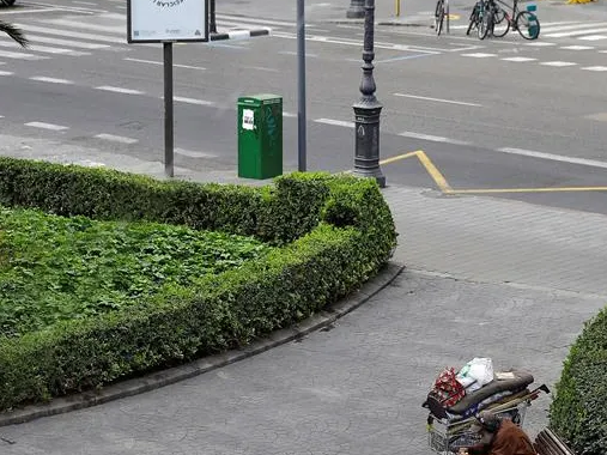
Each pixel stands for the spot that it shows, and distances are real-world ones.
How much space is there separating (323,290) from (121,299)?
2.09 meters

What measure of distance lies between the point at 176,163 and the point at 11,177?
16.3ft

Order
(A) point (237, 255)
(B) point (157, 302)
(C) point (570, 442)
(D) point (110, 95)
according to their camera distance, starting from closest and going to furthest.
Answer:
(C) point (570, 442), (B) point (157, 302), (A) point (237, 255), (D) point (110, 95)

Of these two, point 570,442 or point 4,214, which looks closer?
point 570,442

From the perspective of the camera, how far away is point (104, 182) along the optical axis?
65.8ft

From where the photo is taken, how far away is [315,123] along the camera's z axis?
28077 millimetres

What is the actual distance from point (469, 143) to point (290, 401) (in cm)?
1291

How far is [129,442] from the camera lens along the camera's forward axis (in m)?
13.2

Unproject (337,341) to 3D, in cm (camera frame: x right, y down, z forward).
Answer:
(32, 108, 1610)

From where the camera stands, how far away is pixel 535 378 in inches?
589

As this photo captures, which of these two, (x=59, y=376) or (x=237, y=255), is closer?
(x=59, y=376)

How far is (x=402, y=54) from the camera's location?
36.4m

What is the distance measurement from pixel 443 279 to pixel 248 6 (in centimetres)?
2793

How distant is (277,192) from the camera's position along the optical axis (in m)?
19.0

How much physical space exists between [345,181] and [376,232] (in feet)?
2.50

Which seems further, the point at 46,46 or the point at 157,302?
the point at 46,46

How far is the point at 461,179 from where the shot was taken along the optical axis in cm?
2418

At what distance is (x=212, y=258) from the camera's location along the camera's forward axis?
702 inches

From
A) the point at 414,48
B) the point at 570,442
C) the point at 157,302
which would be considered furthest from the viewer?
the point at 414,48

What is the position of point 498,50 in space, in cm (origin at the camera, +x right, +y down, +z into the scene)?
(421, -381, 3701)

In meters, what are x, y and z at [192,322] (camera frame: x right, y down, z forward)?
(-0.99, 0.84, 15.08)

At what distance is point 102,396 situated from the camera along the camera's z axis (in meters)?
14.1

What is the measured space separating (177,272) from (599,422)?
6.22 meters
